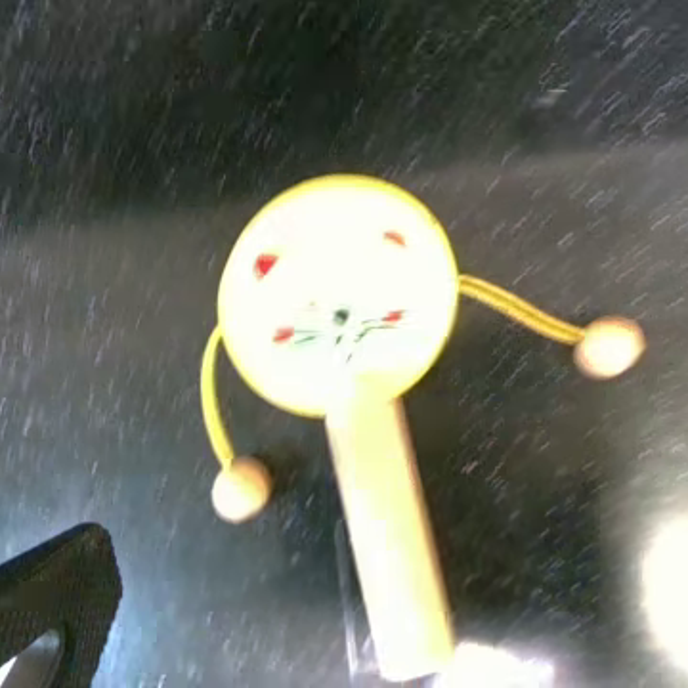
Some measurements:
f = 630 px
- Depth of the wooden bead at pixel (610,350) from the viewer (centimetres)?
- It's 12.8 cm away.
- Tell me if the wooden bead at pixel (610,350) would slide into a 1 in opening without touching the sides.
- Yes.
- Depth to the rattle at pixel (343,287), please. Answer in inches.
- It's 4.7 in away.
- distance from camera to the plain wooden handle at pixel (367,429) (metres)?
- Looks like 0.116 m.
